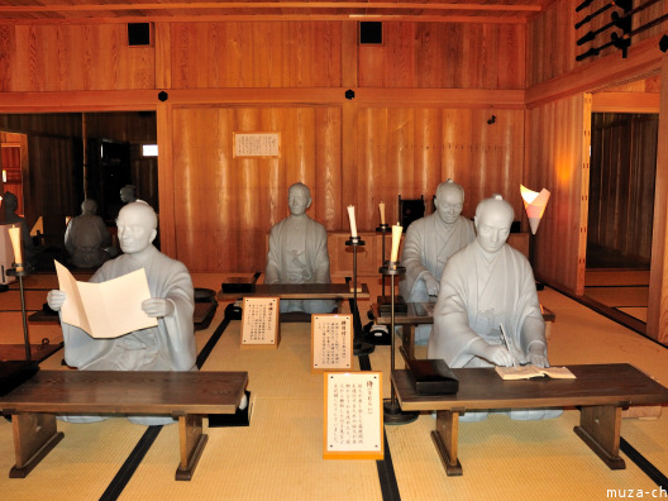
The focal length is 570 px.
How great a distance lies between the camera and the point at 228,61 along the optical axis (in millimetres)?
8858

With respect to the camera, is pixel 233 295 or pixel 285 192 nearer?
pixel 233 295

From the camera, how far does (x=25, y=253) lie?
8.20 metres

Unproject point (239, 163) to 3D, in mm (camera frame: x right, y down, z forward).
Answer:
(-1505, -1385, 9139)

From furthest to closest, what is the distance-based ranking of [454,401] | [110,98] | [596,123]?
[596,123] > [110,98] > [454,401]

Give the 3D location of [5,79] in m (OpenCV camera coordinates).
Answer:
(-5.14, -2.68, 8.98)

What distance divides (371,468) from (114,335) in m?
1.59

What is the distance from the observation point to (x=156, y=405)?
2.75m

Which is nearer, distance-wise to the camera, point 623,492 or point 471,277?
point 623,492

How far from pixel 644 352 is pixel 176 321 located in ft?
13.0

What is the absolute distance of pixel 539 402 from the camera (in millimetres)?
2706

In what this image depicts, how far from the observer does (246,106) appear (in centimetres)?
899

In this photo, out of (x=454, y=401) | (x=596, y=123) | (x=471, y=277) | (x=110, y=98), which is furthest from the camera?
(x=596, y=123)

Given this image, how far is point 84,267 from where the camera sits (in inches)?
316

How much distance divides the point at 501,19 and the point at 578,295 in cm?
439

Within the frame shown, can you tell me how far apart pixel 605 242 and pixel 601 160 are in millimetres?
1653

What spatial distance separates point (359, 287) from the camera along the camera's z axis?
5385mm

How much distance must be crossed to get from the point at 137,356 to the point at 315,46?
6521mm

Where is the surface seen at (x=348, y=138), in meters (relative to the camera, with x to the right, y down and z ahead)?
(0.23, -1.77, 9.02)

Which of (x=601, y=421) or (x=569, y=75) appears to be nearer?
(x=601, y=421)

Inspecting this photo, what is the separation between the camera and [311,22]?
28.9 feet

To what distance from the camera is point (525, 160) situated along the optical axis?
9153 millimetres

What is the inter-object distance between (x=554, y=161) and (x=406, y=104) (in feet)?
7.96
